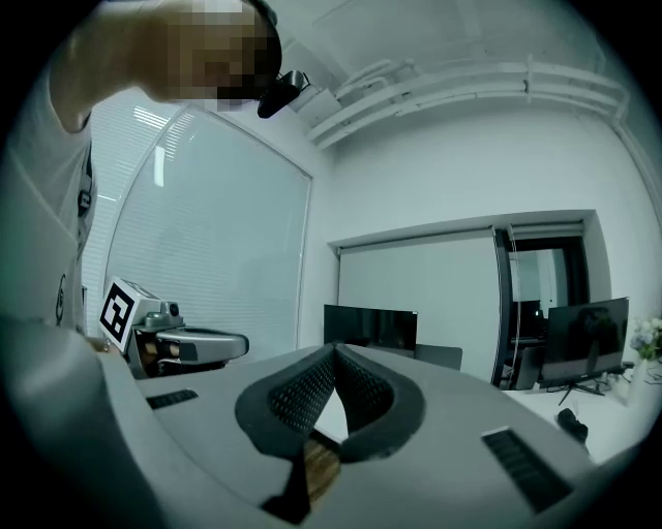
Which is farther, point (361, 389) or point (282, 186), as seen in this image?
point (282, 186)

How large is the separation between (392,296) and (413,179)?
3.194 ft

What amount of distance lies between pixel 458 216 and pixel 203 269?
1.633 metres

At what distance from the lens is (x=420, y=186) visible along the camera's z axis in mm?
1061

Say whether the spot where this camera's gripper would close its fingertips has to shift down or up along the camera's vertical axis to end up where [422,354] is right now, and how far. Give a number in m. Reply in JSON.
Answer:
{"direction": "down", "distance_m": 0.490}

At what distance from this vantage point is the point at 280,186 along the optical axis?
1188 millimetres

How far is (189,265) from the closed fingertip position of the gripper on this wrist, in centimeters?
99.2

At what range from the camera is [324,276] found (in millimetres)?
1469

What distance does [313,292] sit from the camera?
1.365m

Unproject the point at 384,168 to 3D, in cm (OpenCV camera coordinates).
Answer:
(46.7, -90.6, 128.9)

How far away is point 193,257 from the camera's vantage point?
2.338 ft

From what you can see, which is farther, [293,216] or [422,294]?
[293,216]

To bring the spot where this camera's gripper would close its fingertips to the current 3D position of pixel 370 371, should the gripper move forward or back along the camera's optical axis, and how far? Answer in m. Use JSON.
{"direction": "back", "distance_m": 0.040}

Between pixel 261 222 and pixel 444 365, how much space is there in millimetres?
1518

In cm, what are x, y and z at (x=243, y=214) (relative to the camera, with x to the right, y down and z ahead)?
(-61.6, -35.1, 95.2)

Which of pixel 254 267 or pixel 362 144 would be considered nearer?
pixel 254 267

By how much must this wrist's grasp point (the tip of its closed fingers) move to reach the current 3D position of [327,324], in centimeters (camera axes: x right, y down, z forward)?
(-4.3, 38.6, 101.4)

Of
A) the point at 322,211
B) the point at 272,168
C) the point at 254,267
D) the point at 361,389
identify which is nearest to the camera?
the point at 361,389

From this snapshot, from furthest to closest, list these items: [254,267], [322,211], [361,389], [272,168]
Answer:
[322,211]
[272,168]
[254,267]
[361,389]

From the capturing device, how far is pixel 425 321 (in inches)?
40.21

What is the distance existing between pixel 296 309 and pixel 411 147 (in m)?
1.777

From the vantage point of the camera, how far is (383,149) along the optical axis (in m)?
1.334

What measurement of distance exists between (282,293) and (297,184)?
3.216 feet

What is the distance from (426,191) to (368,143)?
3.205ft

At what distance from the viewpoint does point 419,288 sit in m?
1.092

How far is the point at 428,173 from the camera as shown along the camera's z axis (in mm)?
1030

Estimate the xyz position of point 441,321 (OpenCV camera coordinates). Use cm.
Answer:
(76.0, 39.9, 95.4)
